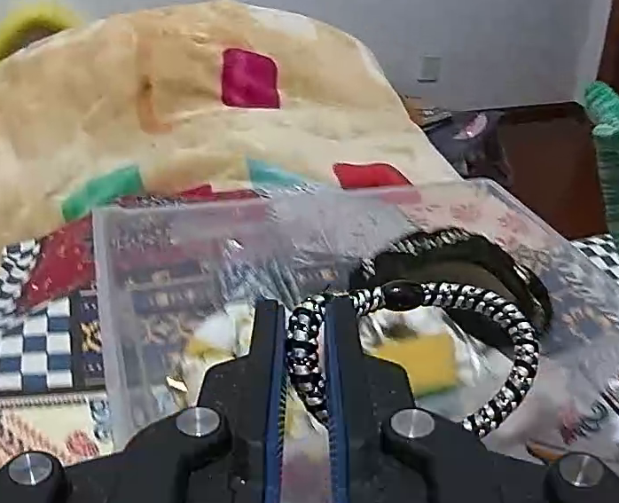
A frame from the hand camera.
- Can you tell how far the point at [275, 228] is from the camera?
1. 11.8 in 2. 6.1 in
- 1
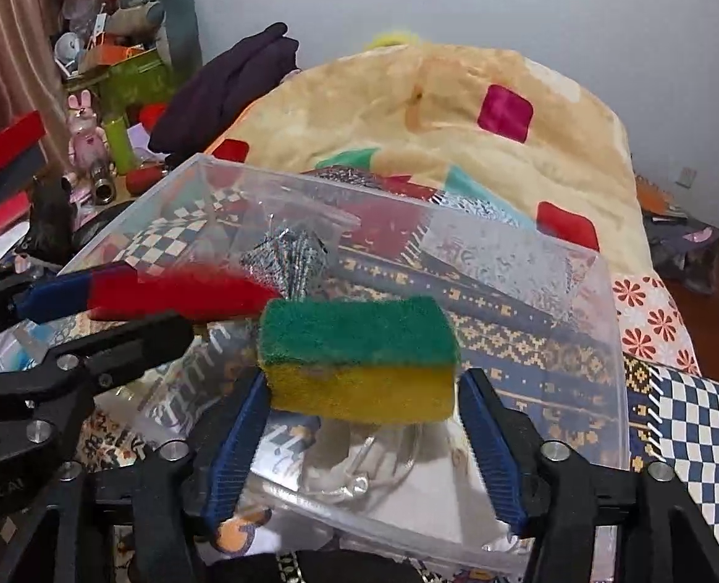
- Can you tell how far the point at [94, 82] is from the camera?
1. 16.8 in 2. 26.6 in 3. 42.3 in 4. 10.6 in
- 3
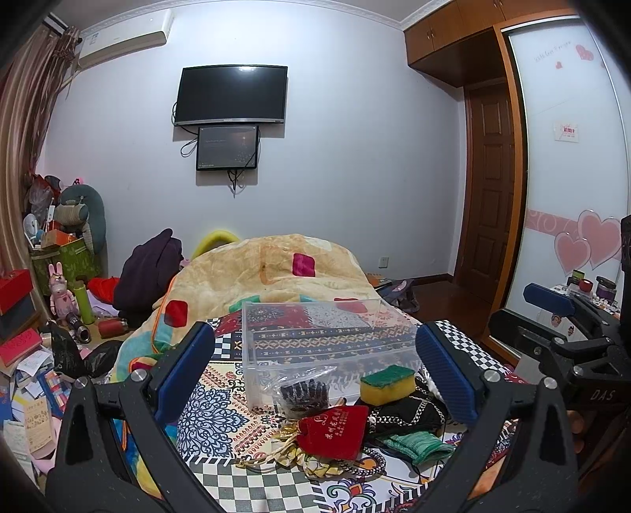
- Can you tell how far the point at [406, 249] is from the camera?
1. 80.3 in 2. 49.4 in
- 1
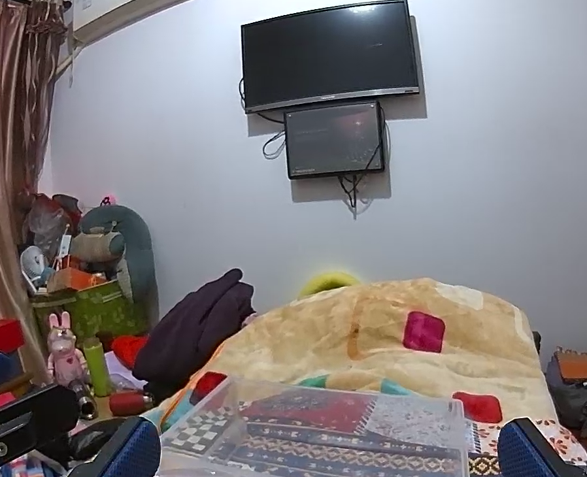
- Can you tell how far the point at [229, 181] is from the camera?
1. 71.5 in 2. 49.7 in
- 1
